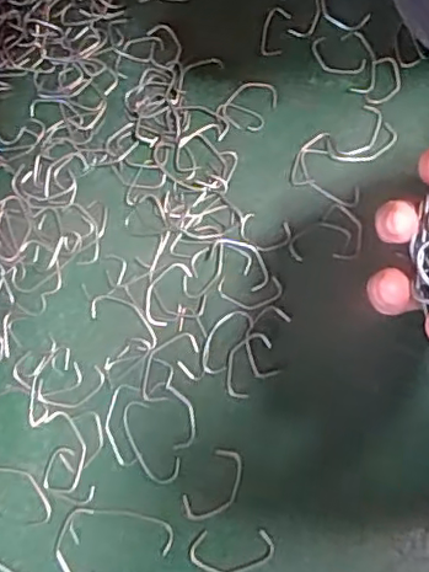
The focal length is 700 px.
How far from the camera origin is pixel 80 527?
1.173 ft

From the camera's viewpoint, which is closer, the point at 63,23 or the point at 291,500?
the point at 291,500

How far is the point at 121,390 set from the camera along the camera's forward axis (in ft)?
1.20

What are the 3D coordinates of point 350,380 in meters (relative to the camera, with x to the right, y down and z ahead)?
(0.068, 0.045, 0.363)

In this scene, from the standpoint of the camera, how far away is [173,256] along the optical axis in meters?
0.37

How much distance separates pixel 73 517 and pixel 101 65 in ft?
0.78

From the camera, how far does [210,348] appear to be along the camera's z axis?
36.6cm

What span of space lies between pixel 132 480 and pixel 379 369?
133 mm

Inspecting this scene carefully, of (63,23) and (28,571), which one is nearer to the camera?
(28,571)

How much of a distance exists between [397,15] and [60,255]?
0.24 metres

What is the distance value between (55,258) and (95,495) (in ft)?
0.39

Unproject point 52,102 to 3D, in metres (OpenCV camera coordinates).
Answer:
(-0.093, -0.105, 0.387)

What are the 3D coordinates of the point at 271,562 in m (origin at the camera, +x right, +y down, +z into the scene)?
(0.026, 0.126, 0.354)

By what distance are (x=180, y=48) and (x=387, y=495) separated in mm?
258

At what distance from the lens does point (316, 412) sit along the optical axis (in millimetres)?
361

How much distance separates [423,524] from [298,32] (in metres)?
0.27

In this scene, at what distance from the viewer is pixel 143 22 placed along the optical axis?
39.3cm

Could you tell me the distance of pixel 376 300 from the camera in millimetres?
254

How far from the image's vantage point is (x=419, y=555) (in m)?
0.36

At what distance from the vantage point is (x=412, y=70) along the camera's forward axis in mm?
385
